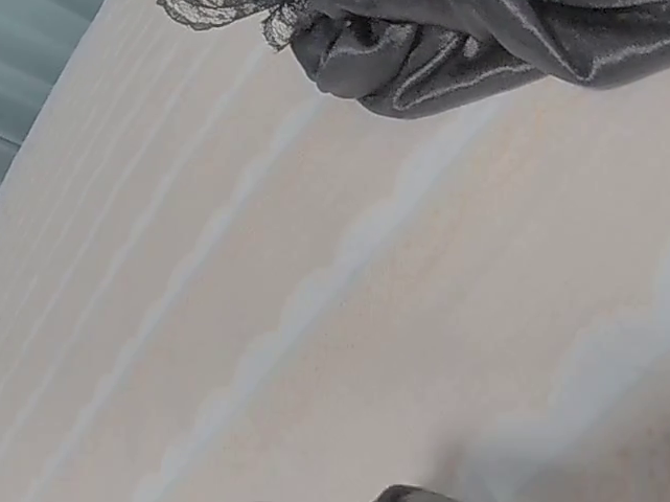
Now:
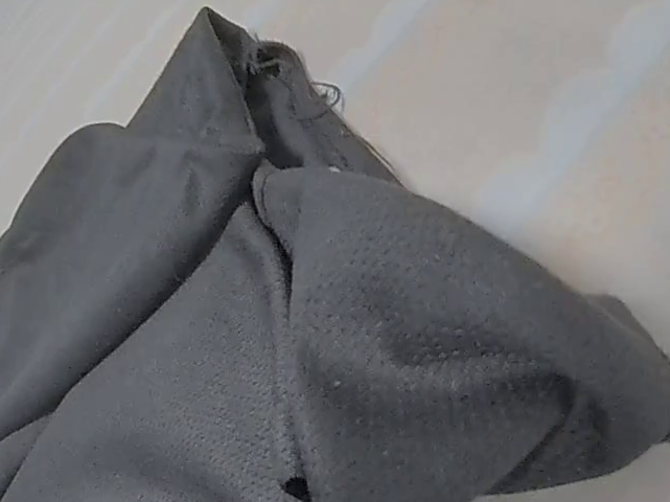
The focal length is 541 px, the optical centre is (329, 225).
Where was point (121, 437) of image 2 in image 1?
out of view
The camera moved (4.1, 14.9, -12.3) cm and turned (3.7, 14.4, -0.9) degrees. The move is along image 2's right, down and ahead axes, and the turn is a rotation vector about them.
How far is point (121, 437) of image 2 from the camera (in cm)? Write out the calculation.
In image 1: out of view, so can't triangulate
Depth ≈ 14.2 cm
